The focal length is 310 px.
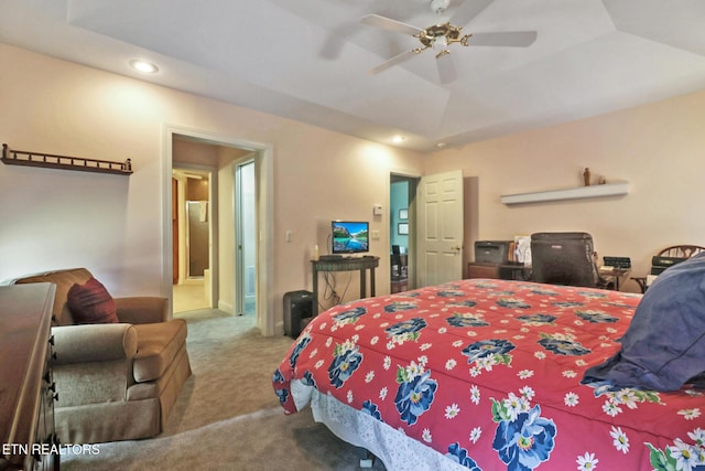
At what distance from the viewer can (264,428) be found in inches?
72.7

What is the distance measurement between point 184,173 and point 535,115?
669 cm

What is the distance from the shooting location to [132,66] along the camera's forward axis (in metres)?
2.56

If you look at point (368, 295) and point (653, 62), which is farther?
point (368, 295)

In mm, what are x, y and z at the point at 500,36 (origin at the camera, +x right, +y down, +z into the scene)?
(1026, -1373, 2148)

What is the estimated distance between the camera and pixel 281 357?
2908 millimetres

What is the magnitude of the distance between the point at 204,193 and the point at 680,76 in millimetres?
8136

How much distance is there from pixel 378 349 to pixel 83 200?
2736 millimetres

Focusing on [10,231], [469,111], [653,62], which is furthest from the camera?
[469,111]

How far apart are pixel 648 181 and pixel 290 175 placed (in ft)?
13.1

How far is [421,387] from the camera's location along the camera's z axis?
1.15 m

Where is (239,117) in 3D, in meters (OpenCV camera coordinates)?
(-1.23, -1.29, 3.38)

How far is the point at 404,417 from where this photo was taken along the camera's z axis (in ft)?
3.78

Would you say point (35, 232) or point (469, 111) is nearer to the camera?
point (35, 232)

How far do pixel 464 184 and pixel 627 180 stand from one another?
200 cm

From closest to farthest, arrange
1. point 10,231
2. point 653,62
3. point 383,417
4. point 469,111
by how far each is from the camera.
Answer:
1. point 383,417
2. point 10,231
3. point 653,62
4. point 469,111

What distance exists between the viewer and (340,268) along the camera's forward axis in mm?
3715

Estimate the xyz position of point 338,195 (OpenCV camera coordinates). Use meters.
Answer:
(-0.19, -0.54, 4.24)

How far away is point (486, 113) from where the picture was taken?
12.6 ft

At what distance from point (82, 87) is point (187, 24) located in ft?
3.57

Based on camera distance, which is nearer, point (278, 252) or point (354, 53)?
point (354, 53)

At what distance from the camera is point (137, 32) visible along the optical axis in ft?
7.28

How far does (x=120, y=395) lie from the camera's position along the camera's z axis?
1.70 meters
